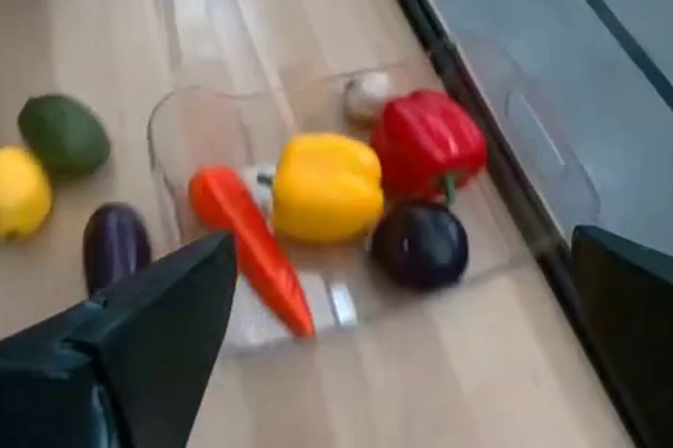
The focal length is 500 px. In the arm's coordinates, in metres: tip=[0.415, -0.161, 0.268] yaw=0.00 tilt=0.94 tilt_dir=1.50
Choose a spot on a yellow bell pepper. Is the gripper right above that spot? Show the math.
Yellow bell pepper: pixel (327, 193)
Spot straight below the gripper: (321, 416)
Gap right in the picture ≈ -0.005 m
Gap up in the picture ≈ 0.128 m
Picture right, in the arm's axes = (cos(yaw), sin(yaw)) = (cos(0.00), sin(0.00)) = (1.000, 0.000)
Picture up, in the arm's axes = (-sin(yaw), cos(yaw)) = (0.000, 1.000)
Move = gap right × picture right + gap up × picture up = -0.005 × (1.000, 0.000) + 0.128 × (0.000, 1.000) = (-0.005, 0.128) m
New position = tip + move = (0.415, -0.161) + (-0.005, 0.128) = (0.410, -0.033) m
Distance to move = √((-0.005)² + 0.128²) = 0.128 m
Lined up (within 0.02 m)? 0.128 ≥ 0.02, so no
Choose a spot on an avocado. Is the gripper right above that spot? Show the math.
Avocado: pixel (63, 133)
Spot straight below the gripper: (321, 416)
Gap right in the picture ≈ -0.197 m
Gap up in the picture ≈ 0.175 m
Picture right, in the arm's axes = (cos(yaw), sin(yaw)) = (cos(0.00), sin(0.00)) = (1.000, 0.000)
Picture up, in the arm's axes = (-sin(yaw), cos(yaw)) = (0.000, 1.000)
Move = gap right × picture right + gap up × picture up = -0.197 × (1.000, 0.000) + 0.175 × (0.000, 1.000) = (-0.197, 0.175) m
New position = tip + move = (0.415, -0.161) + (-0.197, 0.175) = (0.218, 0.014) m
Distance to move = √((-0.197)² + 0.175²) = 0.264 m
Lined up (within 0.02 m)? 0.264 ≥ 0.02, so no
